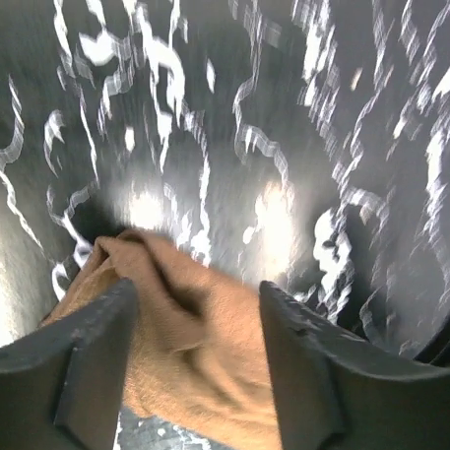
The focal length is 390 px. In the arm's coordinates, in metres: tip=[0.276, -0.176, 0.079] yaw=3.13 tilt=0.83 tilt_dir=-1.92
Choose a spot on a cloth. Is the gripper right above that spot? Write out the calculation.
Cloth: pixel (197, 371)
Where the gripper would land: (163, 265)
Error right in the picture ~ 0.017 m
Error up in the picture ~ -0.056 m
Picture right, in the arm's axes = (cos(yaw), sin(yaw)) = (cos(3.13), sin(3.13)) = (-1.000, 0.012)
Picture up, in the arm's axes = (-sin(yaw), cos(yaw)) = (-0.012, -1.000)
Move = error right * picture right + error up * picture up = 0.017 * (-1.000, 0.012) + (-0.056) * (-0.012, -1.000) = (-0.016, 0.056) m
Target = tip + move = (0.276, -0.176) + (-0.016, 0.056) = (0.260, -0.120) m
Distance to move = sqrt((-0.016)**2 + 0.056**2) = 0.058 m
Lined up (within 0.02 m)? 0.058 >= 0.02, so no
